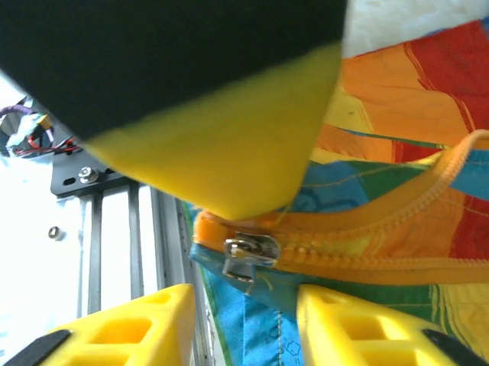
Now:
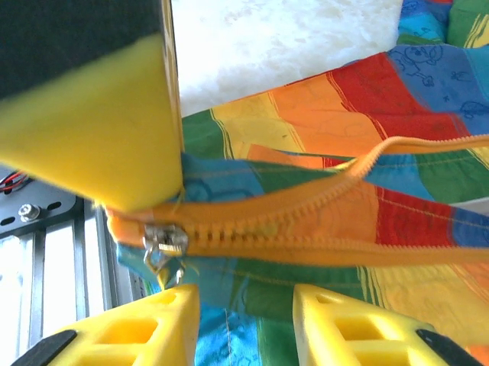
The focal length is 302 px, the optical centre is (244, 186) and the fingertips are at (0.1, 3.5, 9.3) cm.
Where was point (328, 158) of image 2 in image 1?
[399, 141]
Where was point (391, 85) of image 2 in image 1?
[482, 61]
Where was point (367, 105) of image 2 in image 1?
[450, 83]
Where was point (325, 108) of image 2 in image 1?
[400, 85]
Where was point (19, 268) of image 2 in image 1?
[79, 227]
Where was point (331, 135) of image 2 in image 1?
[406, 116]
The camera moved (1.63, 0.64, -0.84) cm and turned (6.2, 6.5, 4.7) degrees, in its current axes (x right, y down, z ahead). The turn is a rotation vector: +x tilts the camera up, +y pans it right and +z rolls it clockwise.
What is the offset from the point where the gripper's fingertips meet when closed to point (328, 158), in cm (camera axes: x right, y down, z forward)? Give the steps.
In image 1: (399, 141)
Lens distortion: small
With the camera's turn undone = (399, 141) rotated by (-6.2, -6.5, -4.7) degrees = (354, 165)
Parallax in x = 354 - 328 = 26 px
Pixels from centre = 354 - 244 = 110 px
Depth = (focal length × move right - pixels from centre × move ahead) / parallax = (302 × 1.63 - 110 × (-0.84)) / 26 = (492.26 - (-92.4)) / 26 = 584.66 / 26 = 22.5 cm
Right of the camera = (x - centre x) × depth / focal length = (328 - 244) × 22.5 / 302 = 6.3 cm
Down from the camera = (y - centre y) × depth / focal length = (158 - 186) × 22.5 / 302 = -2.1 cm
Offset = (right, down, depth) - fingertips = (6.3, -2.1, 22.5) - (0.1, 3.5, 9.3) = (6.2, -5.6, 13.2) cm
Would the fingertips close on that exact spot? no
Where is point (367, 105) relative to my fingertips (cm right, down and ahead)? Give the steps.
In image 1: (450, 83)
Lens distortion: small, but the shift is too small to rely on once the turn is undone
Depth by eye ≈ 24.5 cm
Right of the camera = (x - centre x) × depth / focal length = (367 - 244) × 24.5 / 302 = 10.0 cm
Down from the camera = (y - centre y) × depth / focal length = (105 - 186) × 24.5 / 302 = -6.6 cm
Offset = (right, down, depth) - fingertips = (10.0, -6.6, 24.5) - (0.1, 3.5, 9.3) = (9.9, -10.1, 15.2) cm
Would the fingertips close on that exact spot? no
